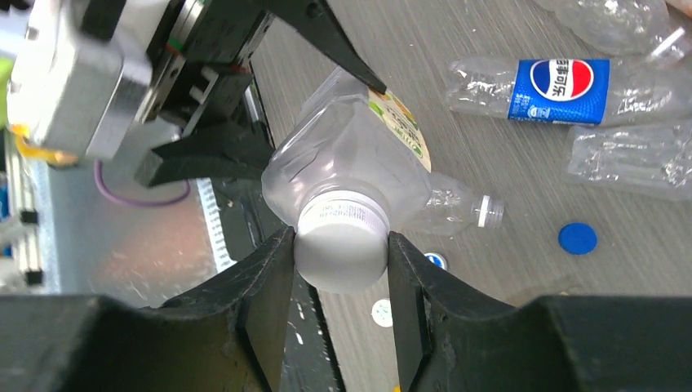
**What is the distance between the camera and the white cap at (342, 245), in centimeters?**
13.9 cm

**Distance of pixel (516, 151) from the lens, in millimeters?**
369 mm

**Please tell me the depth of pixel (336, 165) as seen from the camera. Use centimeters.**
16.5 cm

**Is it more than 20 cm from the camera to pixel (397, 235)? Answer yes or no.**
no

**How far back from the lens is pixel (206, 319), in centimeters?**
5.7 cm

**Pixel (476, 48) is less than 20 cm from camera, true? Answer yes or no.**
no

